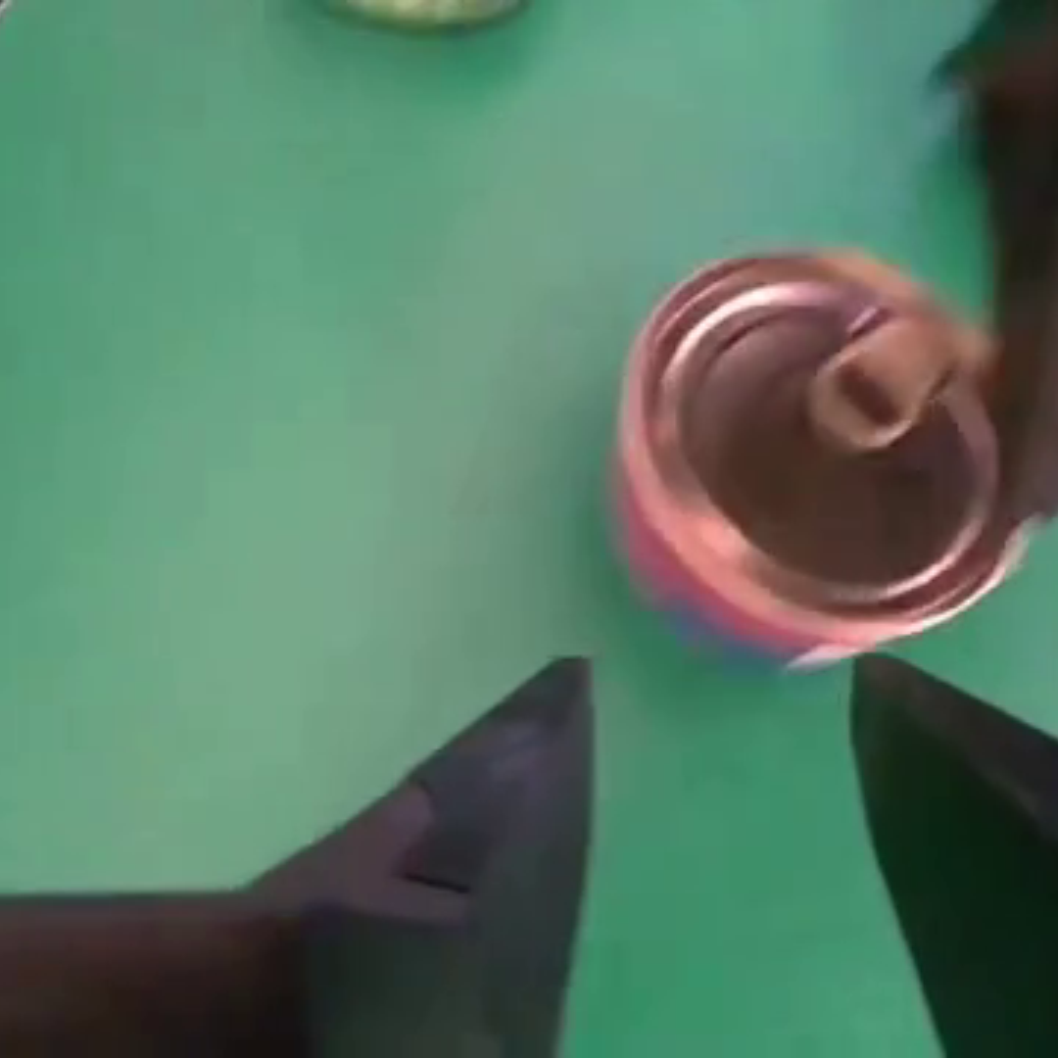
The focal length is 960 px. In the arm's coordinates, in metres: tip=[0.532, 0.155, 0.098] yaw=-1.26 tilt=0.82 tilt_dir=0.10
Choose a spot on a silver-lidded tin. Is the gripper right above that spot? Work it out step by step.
Silver-lidded tin: at (815, 545)
Going straight down, the gripper lands at: (598, 816)
Gap right in the picture ≈ 0.026 m
Gap up in the picture ≈ 0.037 m
Picture right, in the arm's axes = (cos(yaw), sin(yaw)) = (cos(-1.26), sin(-1.26)) = (0.306, -0.952)
Picture up, in the arm's axes = (-sin(yaw), cos(yaw)) = (0.952, 0.306)
Move = gap right × picture right + gap up × picture up = 0.026 × (0.306, -0.952) + 0.037 × (0.952, 0.306) = (0.043, -0.013) m
New position = tip + move = (0.532, 0.155) + (0.043, -0.013) = (0.575, 0.142) m
Length of the move = √(0.043² + (-0.013)²) = 0.045 m
Lined up (within 0.02 m)? 0.045 ≥ 0.02, so no
